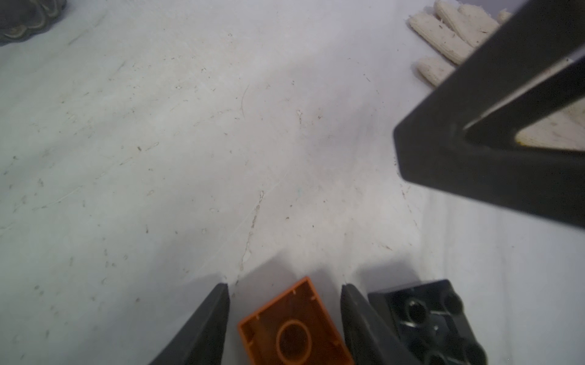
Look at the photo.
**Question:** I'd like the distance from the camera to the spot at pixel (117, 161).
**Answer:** about 4.9 in

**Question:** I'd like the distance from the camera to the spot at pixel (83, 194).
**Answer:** about 4.6 in

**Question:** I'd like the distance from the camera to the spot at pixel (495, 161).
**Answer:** about 1.6 in

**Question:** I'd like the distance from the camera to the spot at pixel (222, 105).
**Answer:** about 6.0 in

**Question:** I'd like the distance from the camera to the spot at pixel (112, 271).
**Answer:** about 4.0 in

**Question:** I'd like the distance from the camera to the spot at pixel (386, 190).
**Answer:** about 5.2 in

